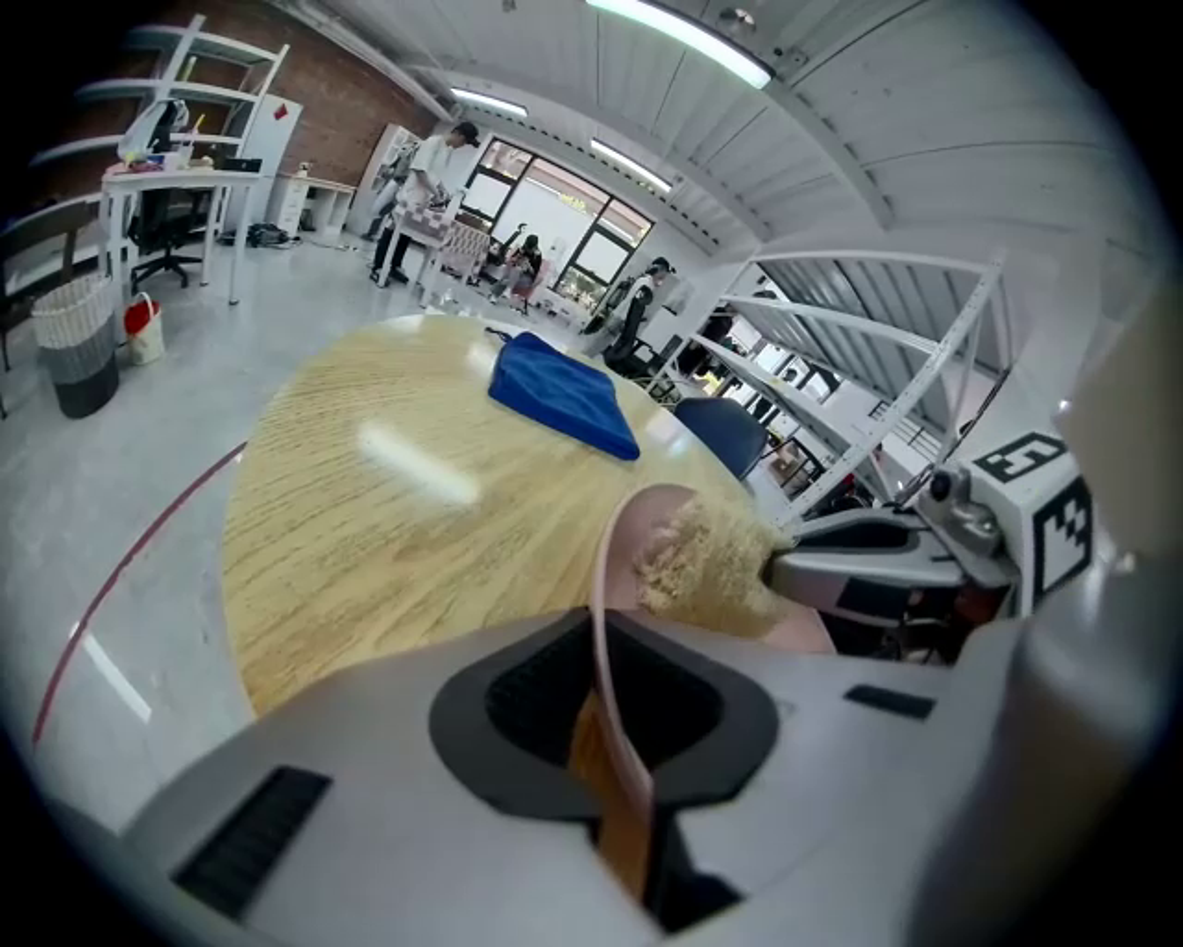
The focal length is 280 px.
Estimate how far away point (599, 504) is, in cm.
19.2
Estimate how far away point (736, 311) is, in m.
2.187
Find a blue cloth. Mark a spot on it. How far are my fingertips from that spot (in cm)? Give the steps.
Where the fingertips would meet: pixel (610, 602), depth: about 11.0 cm
Blue cloth: pixel (540, 383), depth: about 24.4 cm
Ahead = object depth - fingertip depth = 24.4 - 11.0 = 13.4 cm
Right of the fingertips: about -5.3 cm
Down from the fingertips: about -13.5 cm
Straight-line distance = sqrt(ahead^2 + right^2 + down^2) = sqrt(13.4^2 + (-5.3)^2 + (-13.5)^2) = 19.7 cm
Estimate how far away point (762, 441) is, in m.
1.034
